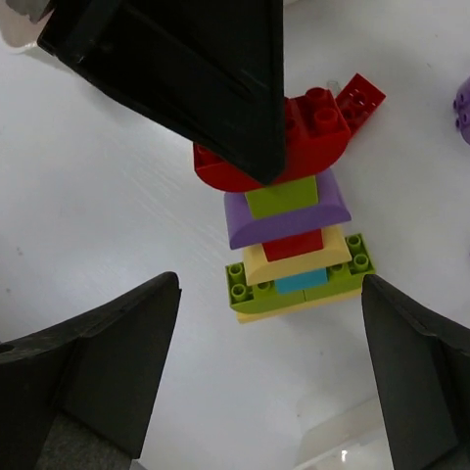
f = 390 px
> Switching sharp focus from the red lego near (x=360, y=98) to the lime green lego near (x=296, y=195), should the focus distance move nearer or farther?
nearer
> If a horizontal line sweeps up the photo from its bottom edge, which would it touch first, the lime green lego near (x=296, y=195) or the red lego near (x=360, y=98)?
the lime green lego
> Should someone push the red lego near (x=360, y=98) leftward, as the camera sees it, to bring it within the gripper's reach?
yes
